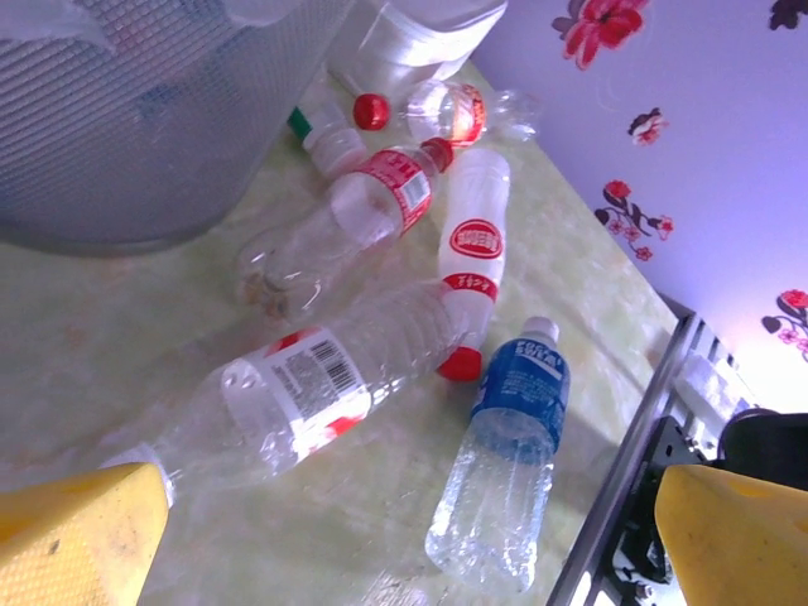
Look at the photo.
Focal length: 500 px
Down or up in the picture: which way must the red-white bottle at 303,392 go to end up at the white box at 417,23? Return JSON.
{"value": "up"}
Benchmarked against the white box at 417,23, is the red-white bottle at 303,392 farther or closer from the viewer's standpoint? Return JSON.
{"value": "closer"}
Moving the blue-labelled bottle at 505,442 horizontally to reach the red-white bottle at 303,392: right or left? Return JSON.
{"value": "left"}
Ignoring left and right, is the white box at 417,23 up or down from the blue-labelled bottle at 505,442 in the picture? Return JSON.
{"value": "up"}
